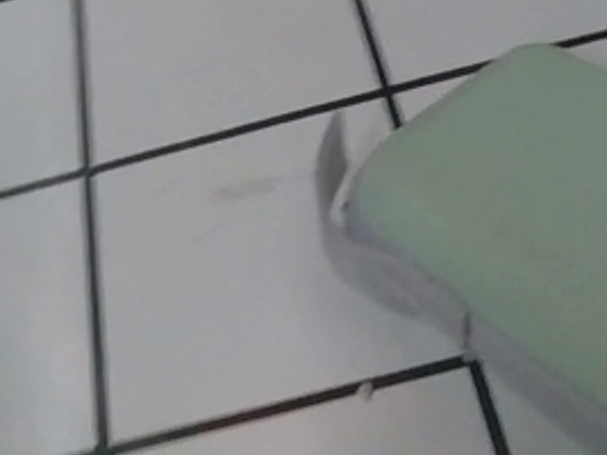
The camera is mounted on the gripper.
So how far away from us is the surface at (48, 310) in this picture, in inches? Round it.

Approximately 11 inches.

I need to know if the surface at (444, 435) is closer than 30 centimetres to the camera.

Yes.

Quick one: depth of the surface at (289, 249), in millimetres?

Approximately 263 millimetres.

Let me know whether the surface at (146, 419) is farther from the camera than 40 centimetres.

No.

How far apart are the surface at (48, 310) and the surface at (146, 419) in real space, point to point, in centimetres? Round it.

Approximately 5 centimetres.

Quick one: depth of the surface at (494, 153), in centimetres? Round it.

Approximately 21 centimetres.

